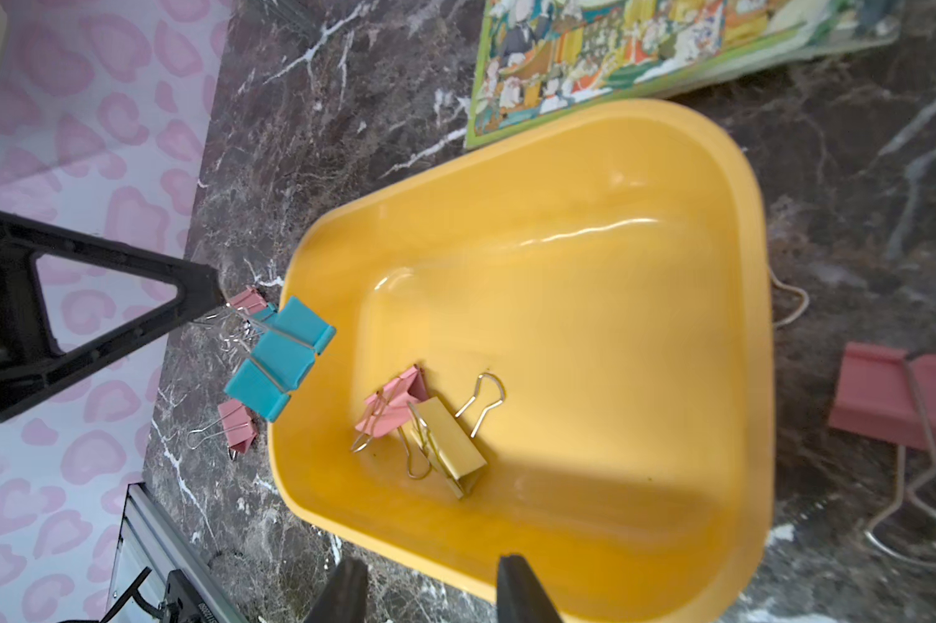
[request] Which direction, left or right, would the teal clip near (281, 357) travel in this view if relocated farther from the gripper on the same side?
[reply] Left.
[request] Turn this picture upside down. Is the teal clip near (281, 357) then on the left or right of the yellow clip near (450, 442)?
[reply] Right.
